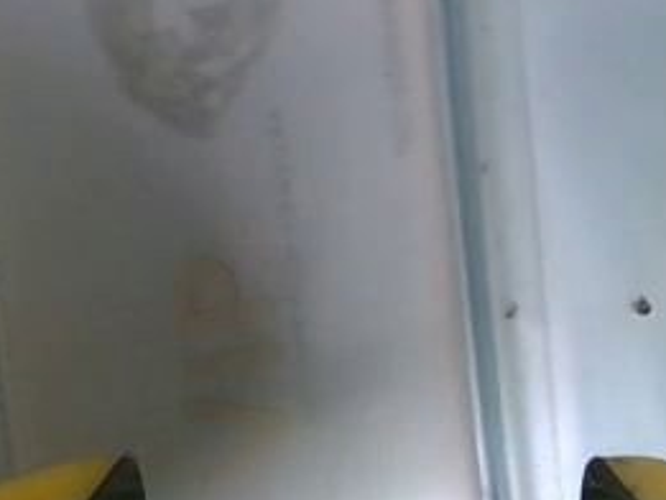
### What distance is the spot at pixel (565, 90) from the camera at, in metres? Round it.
0.13 meters

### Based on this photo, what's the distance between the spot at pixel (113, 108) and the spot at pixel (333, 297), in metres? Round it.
0.03 meters

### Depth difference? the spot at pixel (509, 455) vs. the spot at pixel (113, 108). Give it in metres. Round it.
0.03 meters

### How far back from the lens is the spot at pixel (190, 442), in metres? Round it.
0.12 meters

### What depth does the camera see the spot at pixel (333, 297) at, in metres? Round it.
0.12 meters

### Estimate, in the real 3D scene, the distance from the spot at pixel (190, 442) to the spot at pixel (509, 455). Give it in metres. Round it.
0.04 meters

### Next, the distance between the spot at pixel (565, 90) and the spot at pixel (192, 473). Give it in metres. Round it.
0.07 meters

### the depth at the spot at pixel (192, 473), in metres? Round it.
0.12 meters

